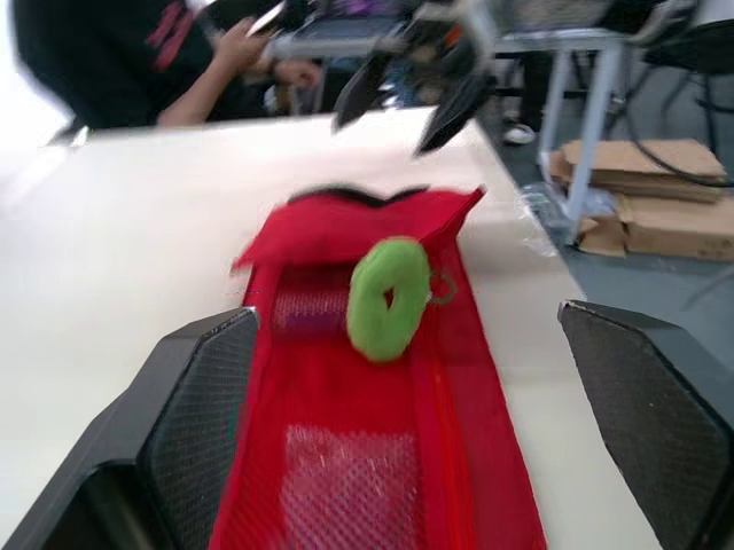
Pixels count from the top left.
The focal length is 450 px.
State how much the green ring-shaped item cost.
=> Can't tell from a photo.
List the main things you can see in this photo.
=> A red mesh pouch, a green ring-shaped object, a white table, dark gripper fingers, a person in dark clothing and some cardboard boxes are in view.
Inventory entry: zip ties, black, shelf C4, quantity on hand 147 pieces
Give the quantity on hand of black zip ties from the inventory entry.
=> There are 147 pieces of black zip ties on hand.
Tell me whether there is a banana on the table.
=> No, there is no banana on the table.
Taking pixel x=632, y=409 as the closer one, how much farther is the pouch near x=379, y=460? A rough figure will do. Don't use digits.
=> six inches
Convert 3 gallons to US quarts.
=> Three gallons is equal to 12 US quarts.
